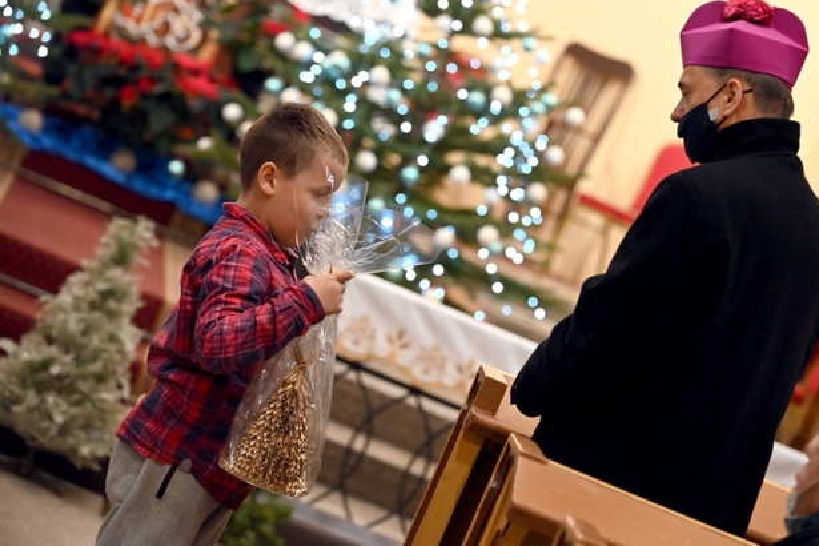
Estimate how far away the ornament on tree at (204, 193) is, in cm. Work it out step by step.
Edge pixels: (192, 192), (220, 192)
Physical span ~ 15.0 cm
Span in the image = 220 - 192 = 28 px
Focal length ~ 2360 px
Distance = focal length * physical span / span in the image = 2360 * 15.0 / 28 = 1264.3 cm
